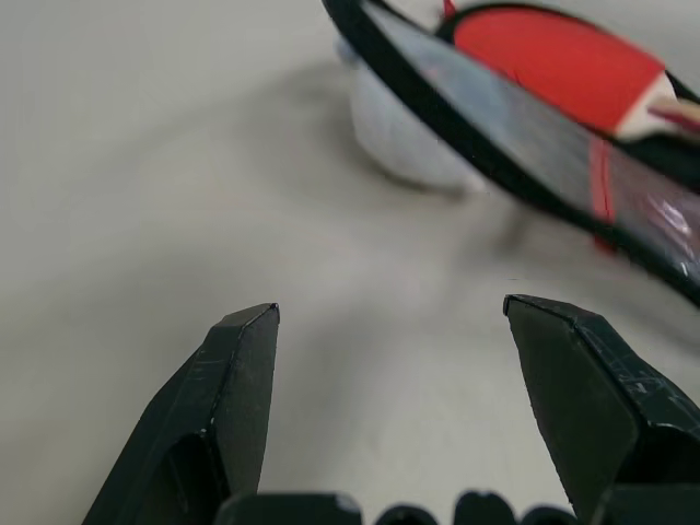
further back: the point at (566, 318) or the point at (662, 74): the point at (662, 74)
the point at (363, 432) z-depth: 0.145 metres
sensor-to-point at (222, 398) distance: 0.065 metres
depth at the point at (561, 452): 0.079 metres
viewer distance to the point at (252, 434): 0.076 metres
